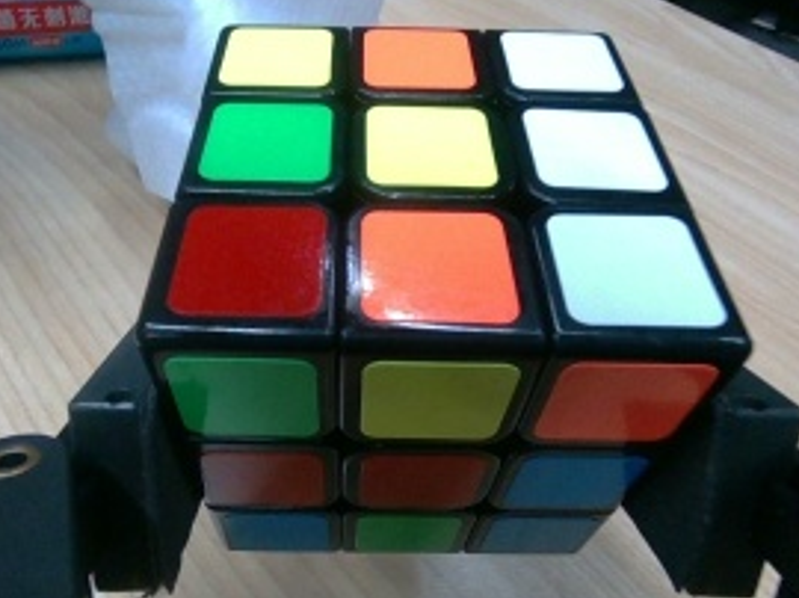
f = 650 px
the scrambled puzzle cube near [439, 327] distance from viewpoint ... 2.5 inches.
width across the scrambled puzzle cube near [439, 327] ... 2.4 inches.
